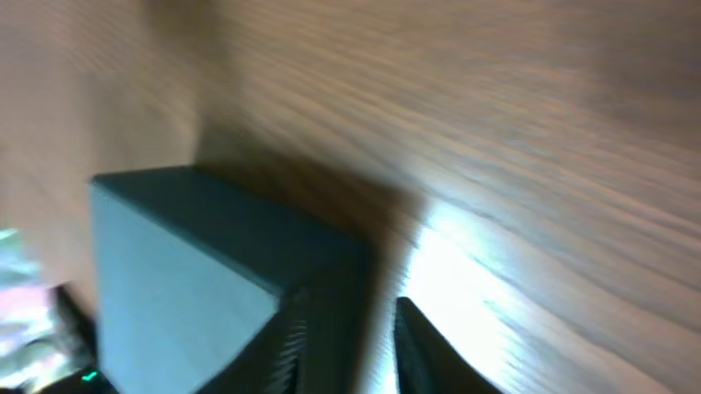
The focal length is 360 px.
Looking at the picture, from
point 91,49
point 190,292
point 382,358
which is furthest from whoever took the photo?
point 91,49

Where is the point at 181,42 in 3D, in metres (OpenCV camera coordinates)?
(-0.145, -0.134, 0.309)

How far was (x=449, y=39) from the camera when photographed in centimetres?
18.0

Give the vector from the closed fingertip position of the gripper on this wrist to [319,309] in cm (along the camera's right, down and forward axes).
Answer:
(-1.5, 2.8, 10.1)

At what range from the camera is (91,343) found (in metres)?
0.531

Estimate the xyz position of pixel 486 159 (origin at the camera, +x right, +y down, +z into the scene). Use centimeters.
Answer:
(7.0, -1.8, 17.9)

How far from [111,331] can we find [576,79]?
36.0 cm

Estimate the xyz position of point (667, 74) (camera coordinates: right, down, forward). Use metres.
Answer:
(0.123, -0.047, 0.136)

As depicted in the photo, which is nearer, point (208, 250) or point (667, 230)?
point (667, 230)

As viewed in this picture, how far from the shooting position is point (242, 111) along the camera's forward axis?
0.277 meters

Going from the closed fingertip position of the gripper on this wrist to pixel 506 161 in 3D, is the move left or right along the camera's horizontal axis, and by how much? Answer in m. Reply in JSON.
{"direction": "right", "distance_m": 0.078}

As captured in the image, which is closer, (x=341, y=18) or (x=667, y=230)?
(x=667, y=230)

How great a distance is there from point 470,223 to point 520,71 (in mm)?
78

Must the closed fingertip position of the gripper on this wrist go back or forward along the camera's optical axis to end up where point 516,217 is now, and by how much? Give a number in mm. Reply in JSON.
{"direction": "forward", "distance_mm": 81}

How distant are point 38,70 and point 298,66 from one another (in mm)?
501

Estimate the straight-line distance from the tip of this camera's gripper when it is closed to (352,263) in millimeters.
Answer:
122

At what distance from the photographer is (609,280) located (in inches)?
6.18

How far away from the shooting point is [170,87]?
32.9cm

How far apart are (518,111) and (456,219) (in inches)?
2.48

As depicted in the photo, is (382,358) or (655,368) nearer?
(655,368)

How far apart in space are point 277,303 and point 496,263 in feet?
0.370

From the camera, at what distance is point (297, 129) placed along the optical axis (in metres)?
0.248

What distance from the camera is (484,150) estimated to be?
0.179 meters

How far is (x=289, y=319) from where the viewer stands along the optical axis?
0.270ft

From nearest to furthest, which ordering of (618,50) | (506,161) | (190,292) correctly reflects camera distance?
(618,50), (506,161), (190,292)

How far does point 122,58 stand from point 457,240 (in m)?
0.385

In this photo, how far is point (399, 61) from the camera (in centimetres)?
19.7
